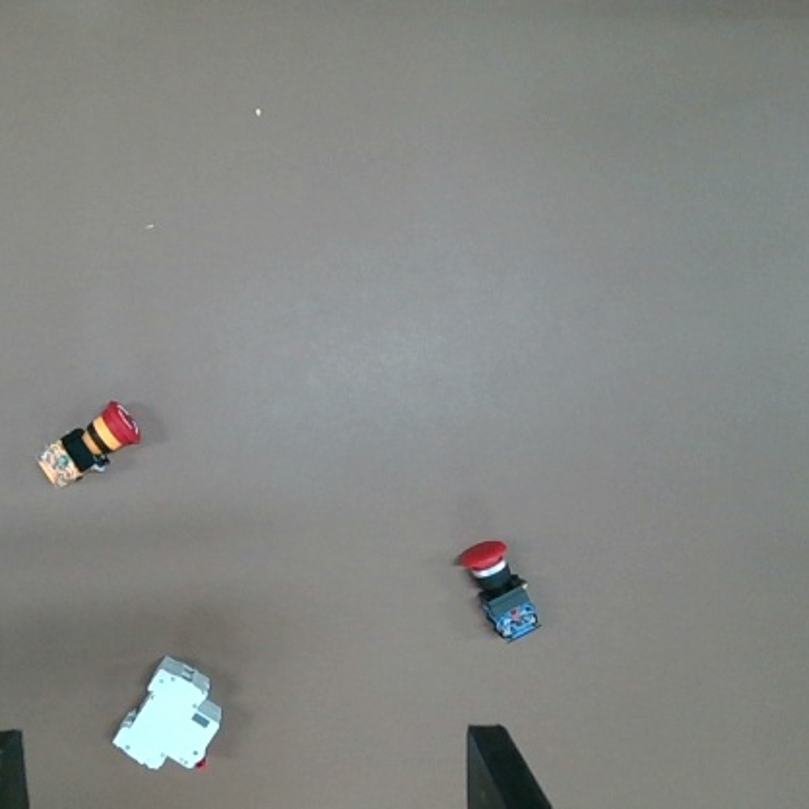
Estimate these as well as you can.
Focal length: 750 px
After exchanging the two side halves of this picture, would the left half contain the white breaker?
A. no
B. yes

A

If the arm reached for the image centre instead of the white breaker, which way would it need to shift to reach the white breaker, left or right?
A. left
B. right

A

